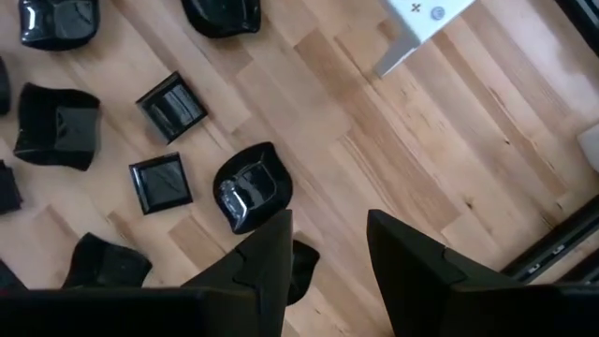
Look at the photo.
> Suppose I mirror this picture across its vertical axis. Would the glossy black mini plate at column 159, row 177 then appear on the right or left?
Right.
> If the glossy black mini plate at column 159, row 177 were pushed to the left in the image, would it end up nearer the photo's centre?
No.
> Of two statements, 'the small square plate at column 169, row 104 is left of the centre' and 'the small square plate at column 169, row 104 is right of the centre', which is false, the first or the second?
The second.
